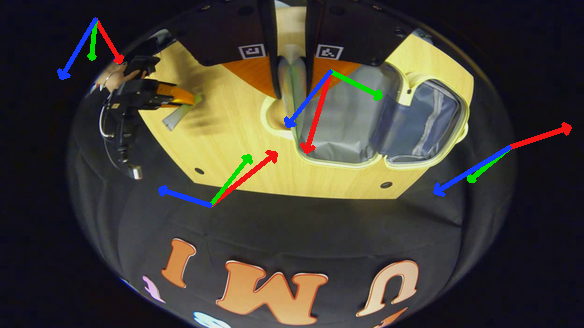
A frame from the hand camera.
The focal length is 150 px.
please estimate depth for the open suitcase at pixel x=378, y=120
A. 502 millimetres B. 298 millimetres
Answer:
B.
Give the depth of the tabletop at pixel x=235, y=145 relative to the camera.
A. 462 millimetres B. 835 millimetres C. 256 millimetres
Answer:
A.
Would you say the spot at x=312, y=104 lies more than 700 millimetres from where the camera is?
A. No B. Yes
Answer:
A.
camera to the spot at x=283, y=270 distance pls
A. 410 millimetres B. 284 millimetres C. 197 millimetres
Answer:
A.
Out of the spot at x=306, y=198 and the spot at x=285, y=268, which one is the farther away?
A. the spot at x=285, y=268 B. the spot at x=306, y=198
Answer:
B.
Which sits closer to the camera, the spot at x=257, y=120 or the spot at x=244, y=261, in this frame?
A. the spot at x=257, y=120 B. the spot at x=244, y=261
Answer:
A.
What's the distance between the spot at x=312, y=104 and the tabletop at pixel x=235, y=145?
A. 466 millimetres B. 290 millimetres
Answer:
B.
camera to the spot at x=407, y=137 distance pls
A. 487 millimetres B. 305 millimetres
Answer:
B.
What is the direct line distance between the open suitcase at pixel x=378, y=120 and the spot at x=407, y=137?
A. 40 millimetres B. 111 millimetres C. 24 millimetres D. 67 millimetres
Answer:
B.
